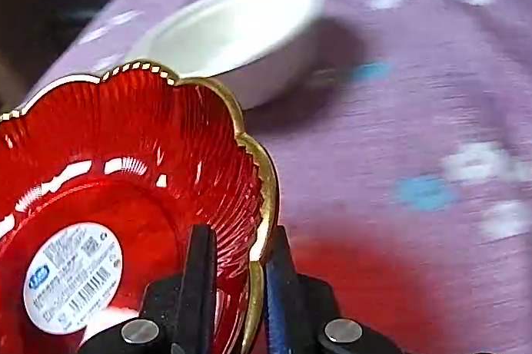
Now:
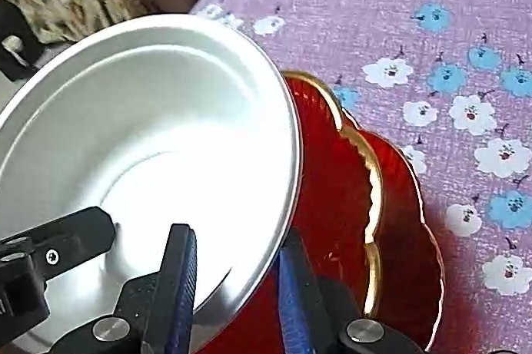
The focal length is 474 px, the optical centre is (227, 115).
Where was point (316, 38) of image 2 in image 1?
hidden
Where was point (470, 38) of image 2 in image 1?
hidden
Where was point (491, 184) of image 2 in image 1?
hidden
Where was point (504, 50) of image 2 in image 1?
hidden
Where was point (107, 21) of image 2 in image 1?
out of view
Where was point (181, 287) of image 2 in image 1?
on the gripper
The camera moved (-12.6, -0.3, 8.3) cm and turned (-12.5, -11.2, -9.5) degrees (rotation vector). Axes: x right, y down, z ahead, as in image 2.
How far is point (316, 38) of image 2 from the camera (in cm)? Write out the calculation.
In image 1: hidden, so can't triangulate
Estimated depth: about 29.3 cm
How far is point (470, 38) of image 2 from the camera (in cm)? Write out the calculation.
In image 1: hidden, so can't triangulate
Estimated depth: about 24.0 cm
